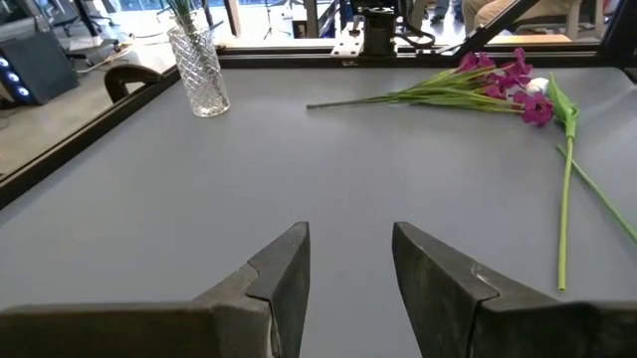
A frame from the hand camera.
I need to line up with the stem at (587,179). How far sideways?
24.0 centimeters to the right.
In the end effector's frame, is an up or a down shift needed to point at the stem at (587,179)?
Down.
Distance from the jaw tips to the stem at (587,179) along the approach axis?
18.8 centimeters.
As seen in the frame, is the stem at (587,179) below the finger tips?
No.
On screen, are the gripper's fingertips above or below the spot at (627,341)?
Above.
